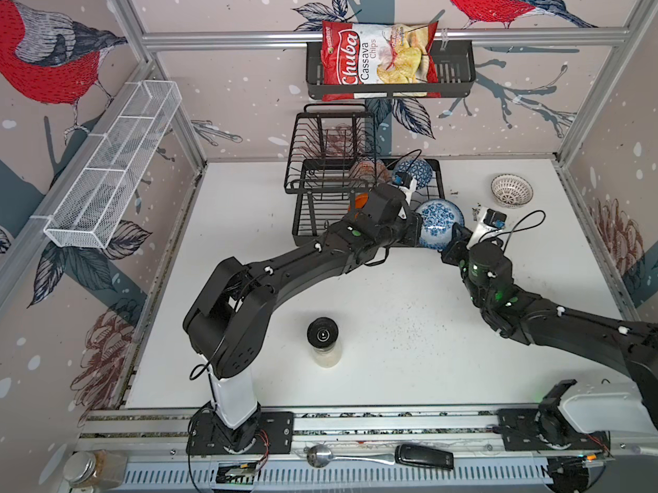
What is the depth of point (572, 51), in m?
1.020
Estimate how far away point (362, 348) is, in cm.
85.7
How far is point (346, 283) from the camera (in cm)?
95.9
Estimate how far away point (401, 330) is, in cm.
87.8
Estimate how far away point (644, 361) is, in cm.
43.6
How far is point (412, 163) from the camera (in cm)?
114.2
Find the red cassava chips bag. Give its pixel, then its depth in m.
(400, 70), 0.906 m
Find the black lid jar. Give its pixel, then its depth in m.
(322, 332), 0.761 m
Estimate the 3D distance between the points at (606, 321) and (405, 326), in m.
0.455
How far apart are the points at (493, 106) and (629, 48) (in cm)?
35.7
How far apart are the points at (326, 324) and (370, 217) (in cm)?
25.5
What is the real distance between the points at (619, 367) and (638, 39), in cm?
84.0
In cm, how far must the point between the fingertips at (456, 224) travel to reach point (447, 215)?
2.9
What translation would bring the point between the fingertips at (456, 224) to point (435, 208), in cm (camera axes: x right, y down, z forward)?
-4.5, -3.5, 1.3
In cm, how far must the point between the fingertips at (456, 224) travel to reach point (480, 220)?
10.9
